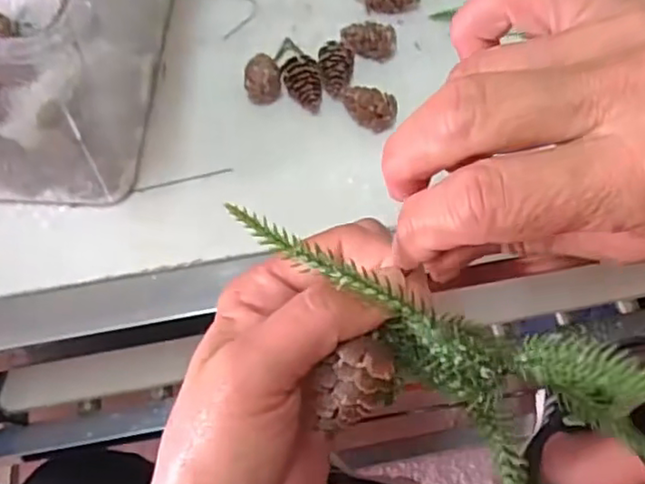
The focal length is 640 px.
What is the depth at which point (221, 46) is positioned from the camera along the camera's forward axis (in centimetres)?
42.2

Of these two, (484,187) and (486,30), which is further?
(486,30)

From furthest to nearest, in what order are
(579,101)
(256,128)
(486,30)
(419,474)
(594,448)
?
(419,474) → (594,448) → (256,128) → (486,30) → (579,101)

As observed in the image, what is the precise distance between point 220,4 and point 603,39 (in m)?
0.331

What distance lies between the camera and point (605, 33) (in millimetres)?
161

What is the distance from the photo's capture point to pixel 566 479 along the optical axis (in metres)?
0.797

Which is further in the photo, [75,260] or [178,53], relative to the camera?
[178,53]

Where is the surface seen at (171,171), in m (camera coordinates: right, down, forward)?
(-0.089, -0.041, 0.380)

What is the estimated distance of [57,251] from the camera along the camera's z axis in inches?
14.12

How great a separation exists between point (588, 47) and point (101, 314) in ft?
1.061

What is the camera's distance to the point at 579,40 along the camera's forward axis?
164 mm

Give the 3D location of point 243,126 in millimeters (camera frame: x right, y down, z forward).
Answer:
(-49, -71, 397)

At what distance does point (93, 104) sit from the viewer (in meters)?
0.369

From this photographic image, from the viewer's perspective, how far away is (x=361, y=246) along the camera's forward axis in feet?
0.702

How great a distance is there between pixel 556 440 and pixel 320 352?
0.733 metres

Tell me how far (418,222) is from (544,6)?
69 millimetres

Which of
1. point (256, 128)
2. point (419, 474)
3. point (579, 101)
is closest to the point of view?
point (579, 101)

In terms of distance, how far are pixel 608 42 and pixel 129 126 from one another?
0.280 metres

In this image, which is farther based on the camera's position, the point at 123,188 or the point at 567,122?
the point at 123,188

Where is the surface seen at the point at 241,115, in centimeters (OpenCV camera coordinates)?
(-5.0, -7.8, 40.1)

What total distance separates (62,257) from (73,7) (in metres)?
0.142

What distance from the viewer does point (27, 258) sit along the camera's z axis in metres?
0.355

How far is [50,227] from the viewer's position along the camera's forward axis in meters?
0.364
